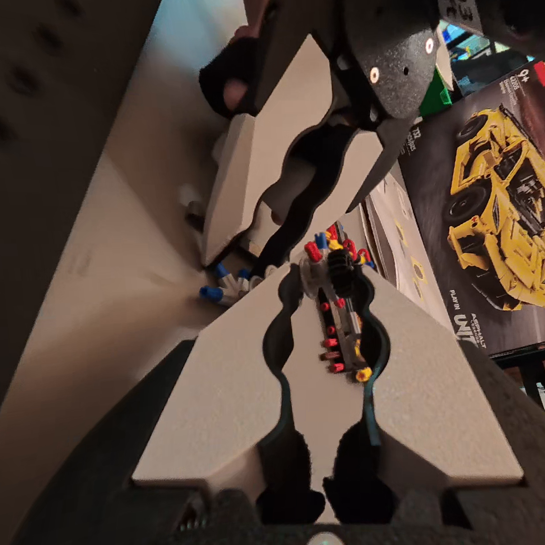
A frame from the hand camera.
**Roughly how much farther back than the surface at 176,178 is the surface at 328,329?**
~4.7 cm.

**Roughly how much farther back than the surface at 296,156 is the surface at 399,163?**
~37.8 cm.

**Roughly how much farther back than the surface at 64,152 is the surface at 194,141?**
~7.8 cm.

